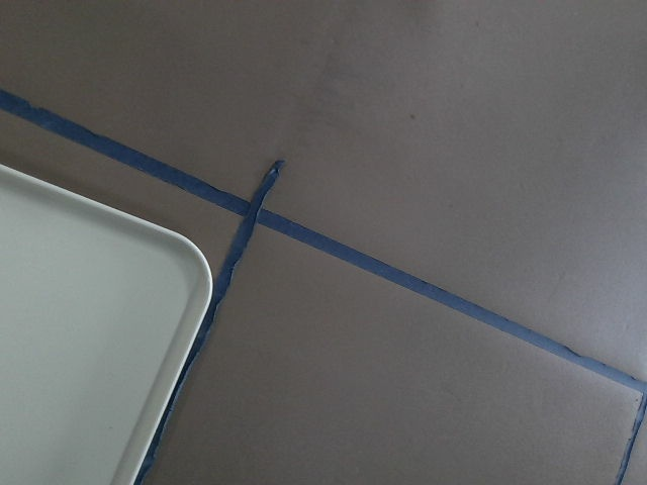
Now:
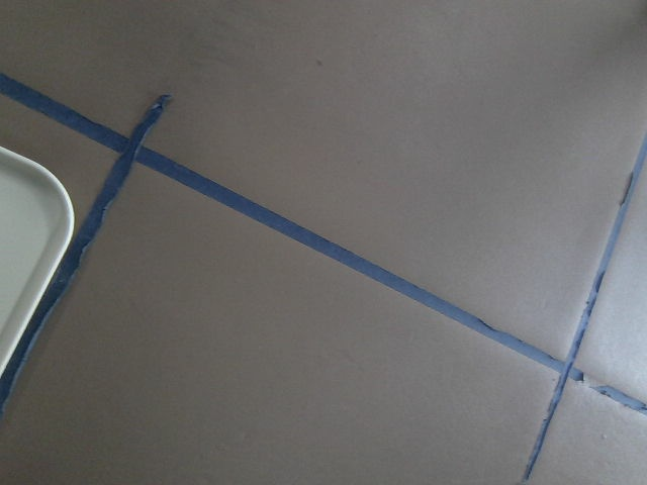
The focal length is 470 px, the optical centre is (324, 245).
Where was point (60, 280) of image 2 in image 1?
[198, 335]
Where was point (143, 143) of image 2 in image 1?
[262, 206]
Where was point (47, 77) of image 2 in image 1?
[180, 153]
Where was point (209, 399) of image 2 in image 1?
[327, 436]
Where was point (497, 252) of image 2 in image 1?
[580, 280]
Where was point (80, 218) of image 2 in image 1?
[214, 278]
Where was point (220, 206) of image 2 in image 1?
[330, 257]
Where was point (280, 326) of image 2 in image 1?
[386, 365]
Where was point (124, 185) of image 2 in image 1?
[248, 245]
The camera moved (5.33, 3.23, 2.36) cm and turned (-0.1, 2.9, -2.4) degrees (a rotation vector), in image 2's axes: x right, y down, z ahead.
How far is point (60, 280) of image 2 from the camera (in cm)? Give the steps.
In image 1: (198, 335)
Lens distortion: small
With the camera's turn undone = (198, 335) rotated by (0.1, -2.9, 2.4) degrees = (168, 330)
Disparity in x = 168 - 60 = 108 px
Pixels from centre = 168 - 324 = -156 px
Depth = (focal length * move right - pixels from centre * move ahead) / disparity = (470 * 5.33 - (-156) * 2.36) / 108 = (2505.1 - (-368.16)) / 108 = 2873.26 / 108 = 26.6 cm
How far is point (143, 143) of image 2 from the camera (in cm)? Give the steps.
In image 1: (262, 206)
Lens distortion: small
With the camera's turn undone = (262, 206) rotated by (0.1, -2.9, 2.4) degrees = (239, 202)
Disparity in x = 239 - 143 = 96 px
Pixels from centre = 239 - 324 = -85 px
Depth = (focal length * move right - pixels from centre * move ahead) / disparity = (470 * 5.33 - (-85) * 2.36) / 96 = (2505.1 - (-200.6)) / 96 = 2705.7 / 96 = 28.2 cm
